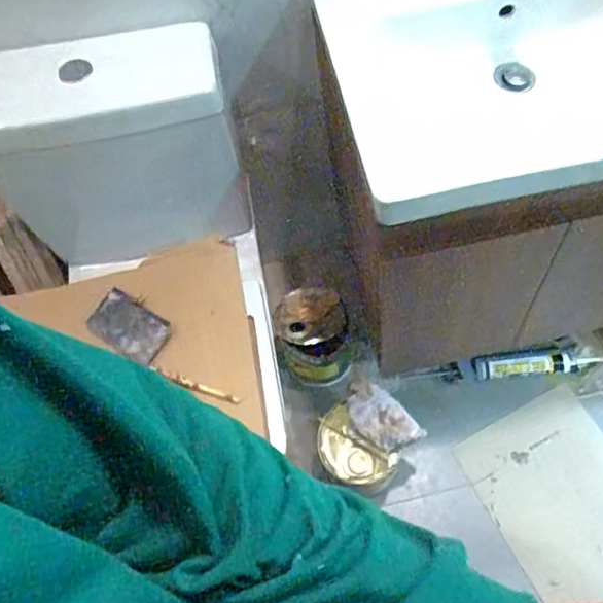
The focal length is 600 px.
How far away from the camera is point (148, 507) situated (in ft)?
1.065

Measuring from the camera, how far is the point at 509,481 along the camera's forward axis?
1.288m

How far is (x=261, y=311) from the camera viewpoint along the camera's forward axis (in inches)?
42.01

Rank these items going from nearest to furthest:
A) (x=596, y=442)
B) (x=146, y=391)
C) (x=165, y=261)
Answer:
(x=146, y=391) < (x=165, y=261) < (x=596, y=442)

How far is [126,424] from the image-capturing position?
30.2 cm

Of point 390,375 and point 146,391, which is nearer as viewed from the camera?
point 146,391

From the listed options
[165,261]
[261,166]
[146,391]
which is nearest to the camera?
[146,391]

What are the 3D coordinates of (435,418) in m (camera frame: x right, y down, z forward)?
(0.294, 0.252, 1.325)

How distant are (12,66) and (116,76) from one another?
16.9 cm

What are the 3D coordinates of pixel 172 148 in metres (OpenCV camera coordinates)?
(-0.195, -0.233, 0.918)

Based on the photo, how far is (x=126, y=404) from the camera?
11.98 inches

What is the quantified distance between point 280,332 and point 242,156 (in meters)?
0.361

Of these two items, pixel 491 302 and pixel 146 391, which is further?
pixel 491 302

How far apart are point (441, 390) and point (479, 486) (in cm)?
20.8

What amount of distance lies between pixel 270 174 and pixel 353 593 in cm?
93.0

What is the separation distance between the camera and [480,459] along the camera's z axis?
130.4 cm

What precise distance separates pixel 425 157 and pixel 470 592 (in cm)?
76.1

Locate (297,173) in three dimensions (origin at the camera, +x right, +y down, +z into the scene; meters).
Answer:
(-0.007, -0.249, 1.158)

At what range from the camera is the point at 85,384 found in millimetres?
288

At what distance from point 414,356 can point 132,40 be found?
83.3cm

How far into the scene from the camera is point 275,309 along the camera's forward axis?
4.168ft

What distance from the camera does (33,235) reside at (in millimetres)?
1080

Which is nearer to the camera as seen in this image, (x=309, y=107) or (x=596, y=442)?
(x=309, y=107)
